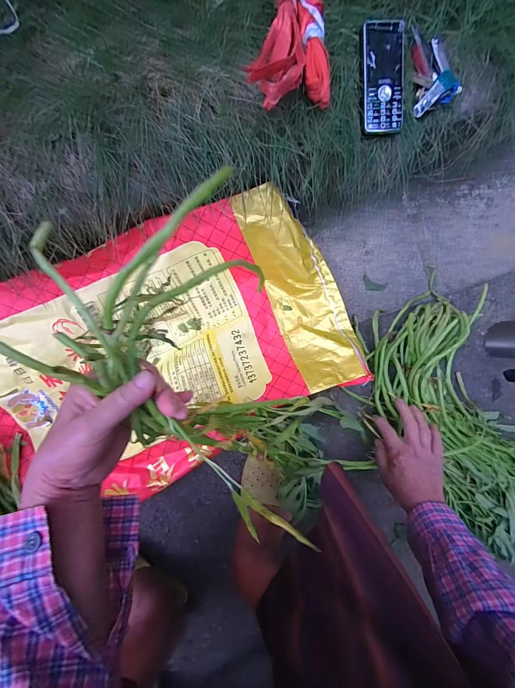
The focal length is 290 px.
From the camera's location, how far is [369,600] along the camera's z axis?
0.808ft

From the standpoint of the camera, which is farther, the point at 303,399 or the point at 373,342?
the point at 373,342

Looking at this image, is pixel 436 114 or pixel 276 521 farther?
pixel 436 114

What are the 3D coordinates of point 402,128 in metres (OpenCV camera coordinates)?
(0.203, -0.300, 0.411)

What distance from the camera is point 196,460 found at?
1.576 ft

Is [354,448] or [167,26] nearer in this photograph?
[167,26]

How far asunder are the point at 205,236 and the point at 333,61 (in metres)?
0.26

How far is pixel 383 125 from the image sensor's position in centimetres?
39.5

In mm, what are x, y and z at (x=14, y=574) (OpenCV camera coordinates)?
(-171, 162, 207)

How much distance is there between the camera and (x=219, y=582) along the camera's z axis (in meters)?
0.55

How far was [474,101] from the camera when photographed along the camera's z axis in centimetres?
42.2

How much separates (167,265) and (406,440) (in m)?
0.47

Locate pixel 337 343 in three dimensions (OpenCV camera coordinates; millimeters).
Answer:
(132, 0, 481)

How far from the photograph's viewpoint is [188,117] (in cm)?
34.0

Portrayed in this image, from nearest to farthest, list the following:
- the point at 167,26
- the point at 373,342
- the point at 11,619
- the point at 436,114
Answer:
the point at 11,619 < the point at 167,26 < the point at 436,114 < the point at 373,342

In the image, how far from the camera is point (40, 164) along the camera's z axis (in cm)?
33.5

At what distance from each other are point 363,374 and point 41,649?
1.414 feet

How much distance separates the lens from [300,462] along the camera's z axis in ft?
1.46

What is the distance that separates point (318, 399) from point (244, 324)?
0.17 m

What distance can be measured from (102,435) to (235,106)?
377mm

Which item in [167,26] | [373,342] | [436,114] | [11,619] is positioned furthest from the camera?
[373,342]

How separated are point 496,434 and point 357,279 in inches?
16.30

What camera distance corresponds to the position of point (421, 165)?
0.46 metres
